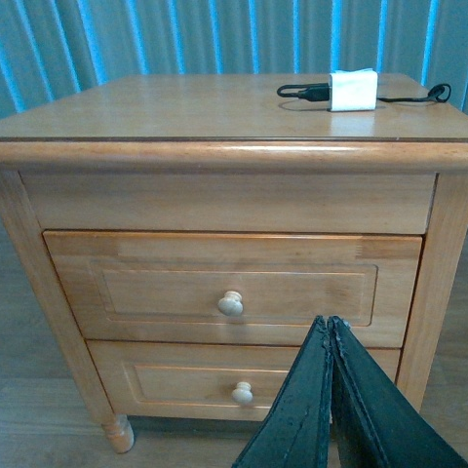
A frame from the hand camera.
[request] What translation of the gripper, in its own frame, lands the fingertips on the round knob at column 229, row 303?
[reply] 6.6 cm to the left, 18.2 cm down, 22.9 cm forward
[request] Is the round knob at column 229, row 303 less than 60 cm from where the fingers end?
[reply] Yes
